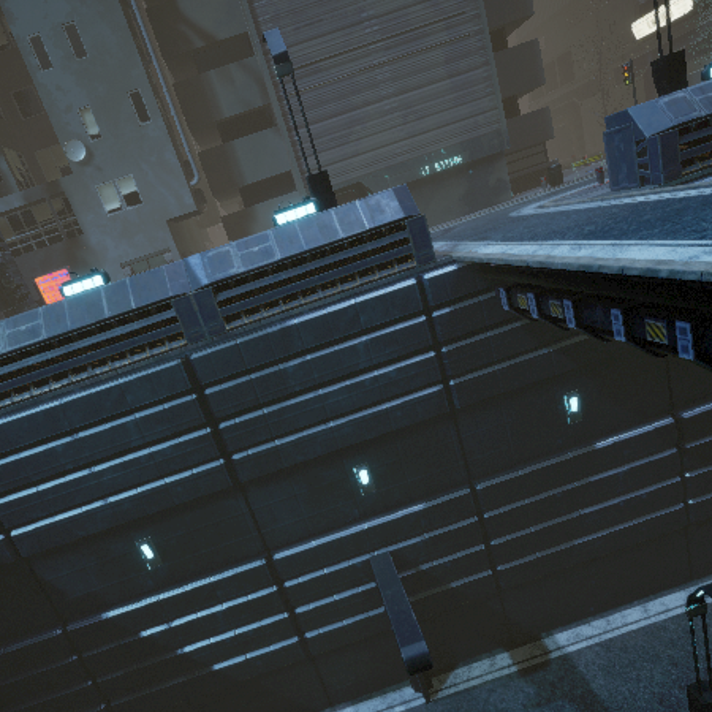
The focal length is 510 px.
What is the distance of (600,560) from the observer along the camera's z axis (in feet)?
51.3

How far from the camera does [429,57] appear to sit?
22.1 metres

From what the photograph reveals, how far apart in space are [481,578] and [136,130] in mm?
22127

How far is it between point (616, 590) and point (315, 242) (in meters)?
14.0

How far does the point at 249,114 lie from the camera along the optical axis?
2446 cm

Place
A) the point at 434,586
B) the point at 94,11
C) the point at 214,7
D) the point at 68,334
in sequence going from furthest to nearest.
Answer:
the point at 214,7
the point at 94,11
the point at 434,586
the point at 68,334

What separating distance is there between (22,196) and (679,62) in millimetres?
24397

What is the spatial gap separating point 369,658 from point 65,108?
2429 centimetres

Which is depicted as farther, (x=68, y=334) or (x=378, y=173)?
(x=378, y=173)

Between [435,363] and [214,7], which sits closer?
[435,363]

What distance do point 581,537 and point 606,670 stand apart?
143 inches

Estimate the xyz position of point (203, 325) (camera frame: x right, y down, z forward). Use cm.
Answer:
(-380, -73, 1227)

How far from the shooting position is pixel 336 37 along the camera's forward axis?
21313 mm

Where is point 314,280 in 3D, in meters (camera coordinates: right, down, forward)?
(-1.08, -1.81, 12.54)

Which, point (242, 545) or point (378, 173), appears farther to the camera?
point (378, 173)

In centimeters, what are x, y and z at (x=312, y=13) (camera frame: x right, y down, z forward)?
(-184, -1353, 2097)

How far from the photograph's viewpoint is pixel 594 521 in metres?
15.0

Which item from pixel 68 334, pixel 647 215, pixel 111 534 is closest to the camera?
pixel 647 215

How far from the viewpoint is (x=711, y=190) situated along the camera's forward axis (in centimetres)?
1055

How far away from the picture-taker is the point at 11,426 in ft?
37.7

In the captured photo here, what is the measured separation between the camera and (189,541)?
518 inches

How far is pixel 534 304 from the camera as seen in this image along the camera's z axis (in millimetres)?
10934

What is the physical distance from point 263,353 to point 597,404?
30.3 feet
